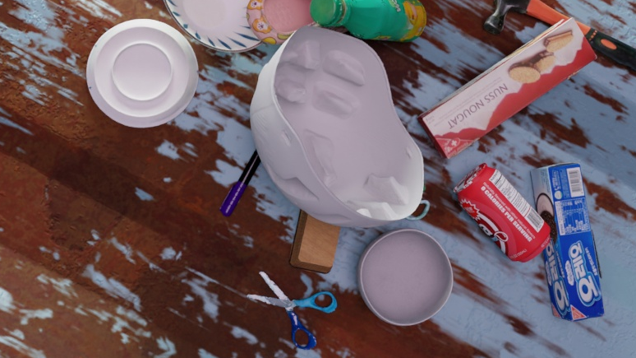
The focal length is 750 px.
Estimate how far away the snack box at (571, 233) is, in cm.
111.1
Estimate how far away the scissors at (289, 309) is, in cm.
106.3
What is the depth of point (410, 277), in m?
1.034
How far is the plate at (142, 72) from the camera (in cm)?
107.2
